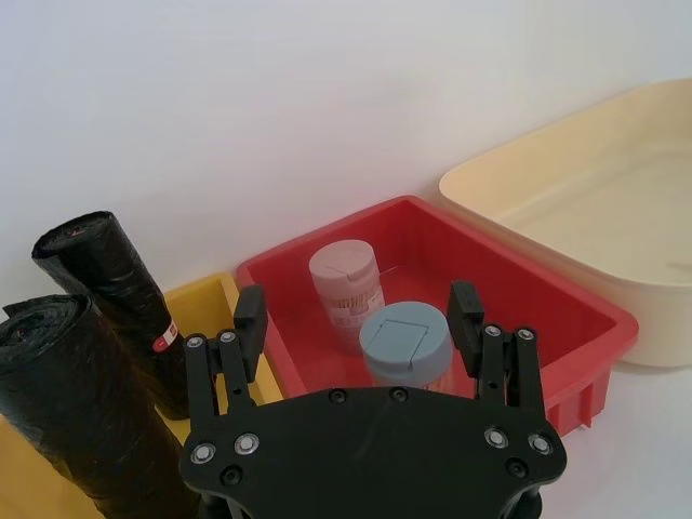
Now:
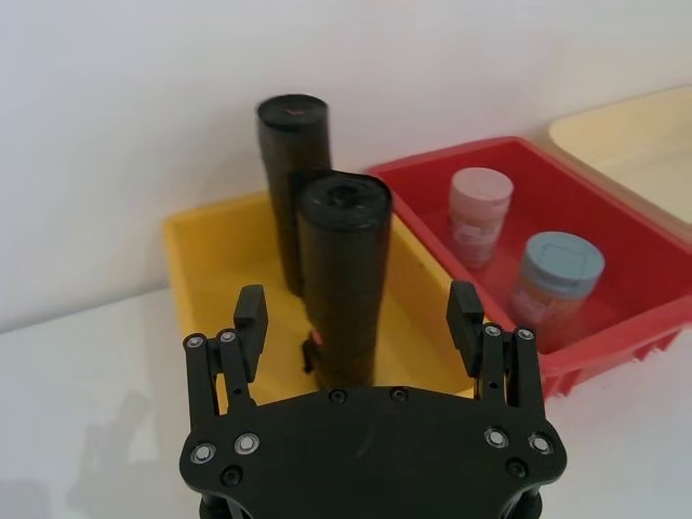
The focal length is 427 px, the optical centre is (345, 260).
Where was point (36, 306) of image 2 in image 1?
out of view
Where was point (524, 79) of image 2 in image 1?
[392, 137]
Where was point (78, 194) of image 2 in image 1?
out of view
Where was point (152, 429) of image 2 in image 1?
out of view
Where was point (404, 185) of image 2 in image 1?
[281, 274]
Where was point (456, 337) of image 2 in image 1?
on the gripper
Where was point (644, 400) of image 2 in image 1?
[567, 503]
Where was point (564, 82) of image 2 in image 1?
[446, 129]
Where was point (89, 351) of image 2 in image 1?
out of view
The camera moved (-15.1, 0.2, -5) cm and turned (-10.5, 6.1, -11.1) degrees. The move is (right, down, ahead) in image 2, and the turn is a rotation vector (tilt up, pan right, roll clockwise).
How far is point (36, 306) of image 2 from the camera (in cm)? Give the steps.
In image 1: out of view, so can't triangulate
Estimated depth ≈ 33.4 cm
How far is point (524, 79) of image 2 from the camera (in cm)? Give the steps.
In image 1: (392, 137)
Lens distortion: small
Without the rotation = (392, 137) rotated by (10.5, -6.1, 11.1) degrees = (380, 57)
Disparity in x = 380 − 524 = -144 px
Pixels from centre = 380 − 345 = 35 px
Depth = (focal length × move right − pixels from centre × move ahead) ÷ disparity = (427 × (-15.1) − 35 × (-5)) ÷ (-144) = (-6447.7 − (-175)) ÷ (-144) = -6272.7 ÷ (-144) = 43.6 cm
